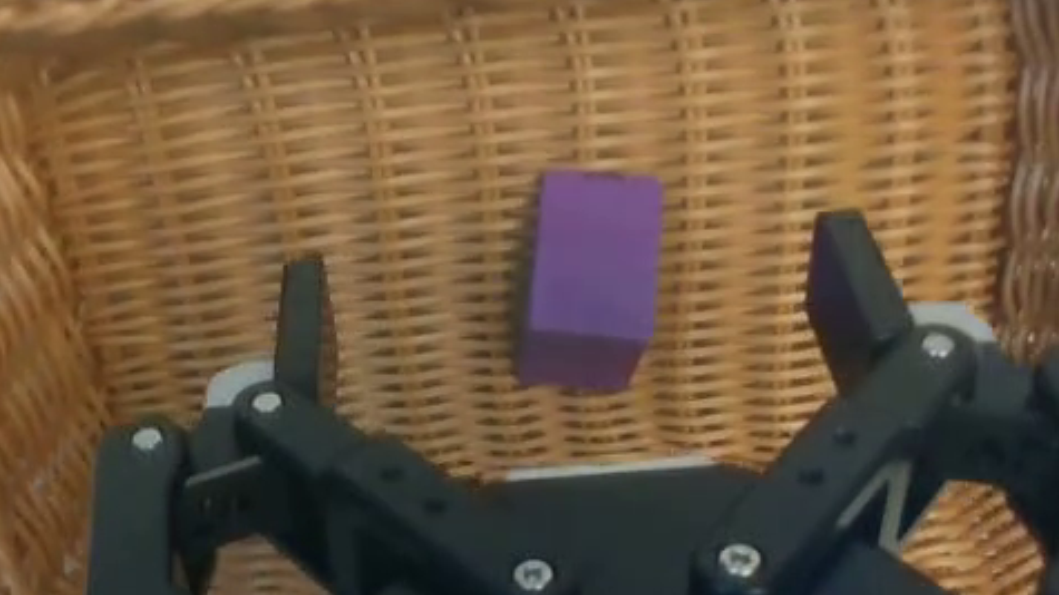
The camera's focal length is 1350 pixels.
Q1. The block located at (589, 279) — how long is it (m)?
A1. about 0.058 meters

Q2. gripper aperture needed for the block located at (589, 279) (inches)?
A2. about 1.3 inches

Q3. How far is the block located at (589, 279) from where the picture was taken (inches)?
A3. about 13.1 inches

